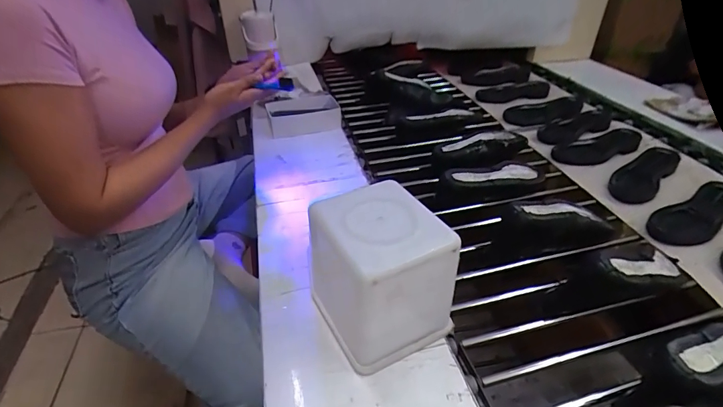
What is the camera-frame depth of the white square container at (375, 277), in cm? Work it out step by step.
Edge pixels: (381, 181), (381, 369)
True size across the view ≈ 23.3 cm
Size in the image = 369 - 181 = 188 px
Focal length ≈ 400 px
Distance from the camera = focal length × true size / size in the image = 400 × 23.3 / 188 = 49.6 cm
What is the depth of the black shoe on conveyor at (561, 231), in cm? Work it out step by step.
Edge pixels: (494, 236), (615, 231)
True size across the view ≈ 21.4 cm
Size in the image = √((615 - 494)² + (236 - 231)²) = 121 px
Distance from the camera = focal length × true size / size in the image = 400 × 21.4 / 121 = 70.7 cm
